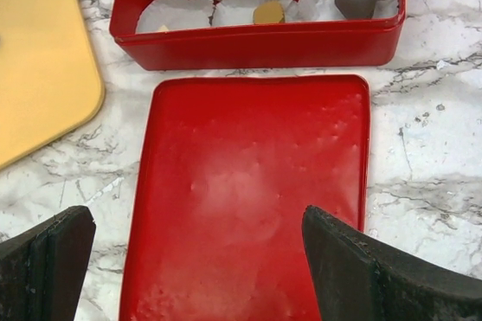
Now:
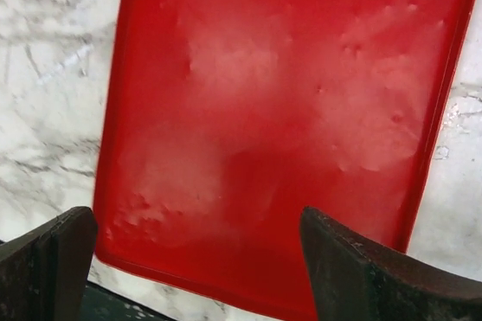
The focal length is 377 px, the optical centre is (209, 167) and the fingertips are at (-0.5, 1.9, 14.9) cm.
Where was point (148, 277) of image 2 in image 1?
out of view
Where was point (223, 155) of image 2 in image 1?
[217, 248]
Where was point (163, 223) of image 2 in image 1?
[175, 306]
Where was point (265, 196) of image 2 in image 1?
[250, 277]
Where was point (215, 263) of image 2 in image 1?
out of view
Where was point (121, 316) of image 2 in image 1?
out of view
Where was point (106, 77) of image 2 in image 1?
[133, 198]
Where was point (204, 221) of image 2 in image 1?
[206, 301]
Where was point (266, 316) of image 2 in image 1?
out of view
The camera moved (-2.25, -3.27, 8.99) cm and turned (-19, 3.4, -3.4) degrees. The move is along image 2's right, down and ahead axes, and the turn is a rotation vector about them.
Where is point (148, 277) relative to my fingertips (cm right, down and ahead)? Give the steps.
Match in image 1: out of view, so can't triangulate
Estimated depth ≈ 25.9 cm
Right of the camera = (x - centre x) · depth / focal length = (148 - 209) · 25.9 / 377 = -4.2 cm
Down from the camera = (y - centre y) · depth / focal length = (277 - 167) · 25.9 / 377 = 7.6 cm
Offset = (right, down, depth) - fingertips = (-4.2, 7.6, 25.9) - (-0.5, 1.9, 14.9) = (-3.7, 5.7, 11.0) cm
Is that point where the fingertips would close? no
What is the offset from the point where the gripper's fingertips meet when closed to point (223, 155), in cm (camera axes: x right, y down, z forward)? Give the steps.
Match in image 1: (217, 248)
Lens distortion: small
Corrected for the turn = (217, 248) rotated by (19, -3.4, 3.4) degrees = (193, 121)
Parallax in y = 121 - 155 = -34 px
Pixels from centre = 121 - 167 = -46 px
Depth = (focal length · move down - pixels from centre · move ahead) / parallax = (377 · (-3.27) - (-46) · 8.99) / (-34) = (-1232.79 - (-413.54)) / (-34) = -819.25 / (-34) = 24.1 cm
Right of the camera = (x - centre x) · depth / focal length = (223 - 209) · 24.1 / 377 = 0.9 cm
Down from the camera = (y - centre y) · depth / focal length = (155 - 167) · 24.1 / 377 = -0.8 cm
Offset = (right, down, depth) - fingertips = (0.9, -0.8, 24.1) - (-0.5, 1.9, 14.9) = (1.4, -2.7, 9.2) cm
Is that point where the fingertips would close? no
